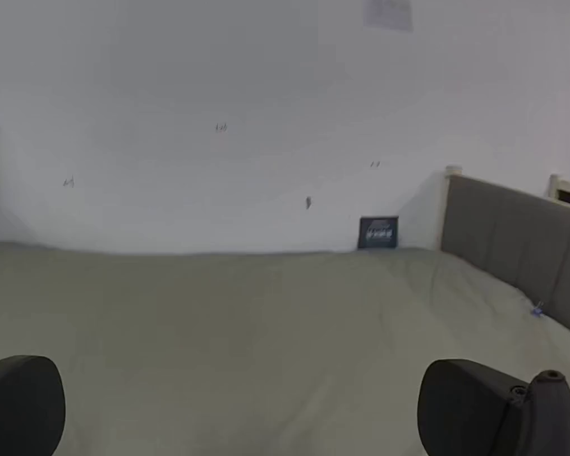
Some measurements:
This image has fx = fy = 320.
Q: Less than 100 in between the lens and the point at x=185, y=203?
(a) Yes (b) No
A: (a)
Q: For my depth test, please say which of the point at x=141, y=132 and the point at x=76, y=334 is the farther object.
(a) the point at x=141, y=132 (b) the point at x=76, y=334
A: (a)
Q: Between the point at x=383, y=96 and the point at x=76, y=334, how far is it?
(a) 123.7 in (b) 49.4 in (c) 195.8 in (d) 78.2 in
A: (b)
